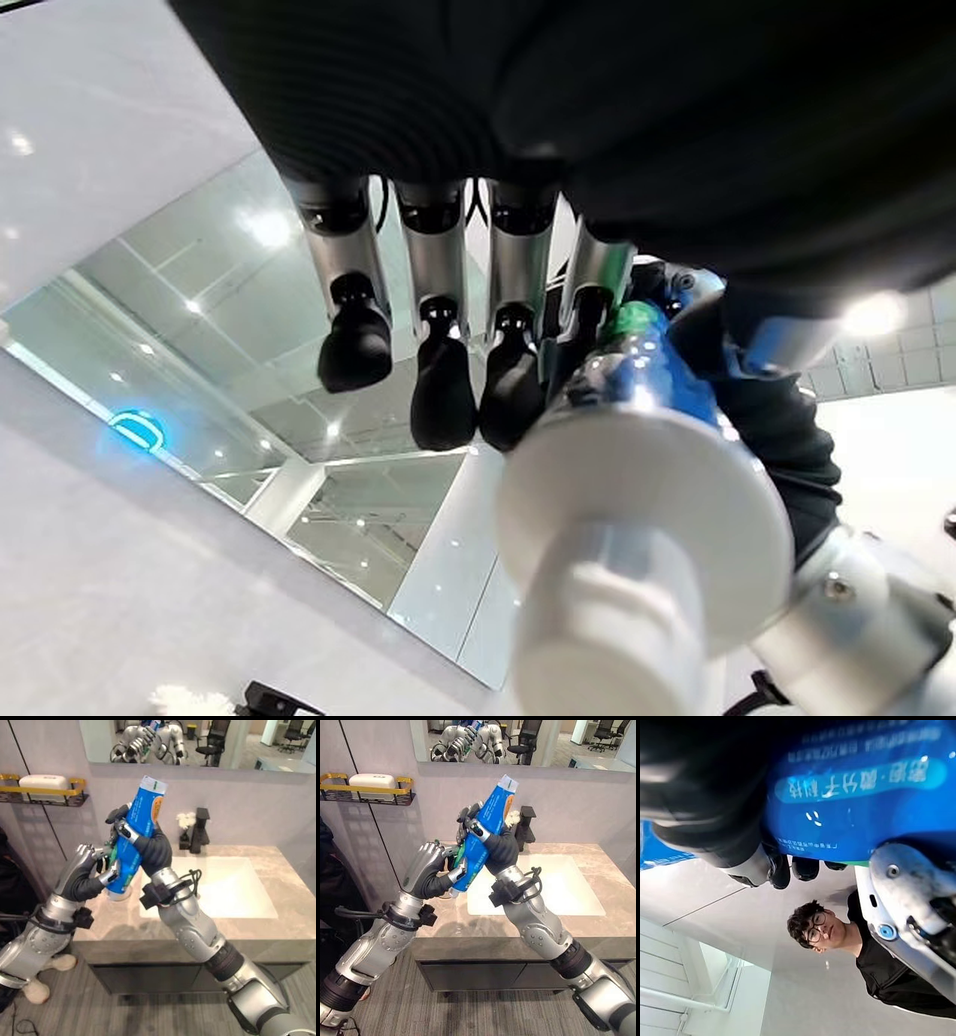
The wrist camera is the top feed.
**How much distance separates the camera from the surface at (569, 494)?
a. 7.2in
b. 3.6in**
b

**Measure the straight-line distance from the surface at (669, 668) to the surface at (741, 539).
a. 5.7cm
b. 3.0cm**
b

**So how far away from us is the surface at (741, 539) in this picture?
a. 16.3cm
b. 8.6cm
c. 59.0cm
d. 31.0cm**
b

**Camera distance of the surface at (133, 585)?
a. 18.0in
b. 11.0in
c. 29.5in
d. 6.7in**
a

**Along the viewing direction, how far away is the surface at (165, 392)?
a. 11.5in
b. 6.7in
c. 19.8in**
c

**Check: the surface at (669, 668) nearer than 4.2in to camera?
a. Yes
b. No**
a

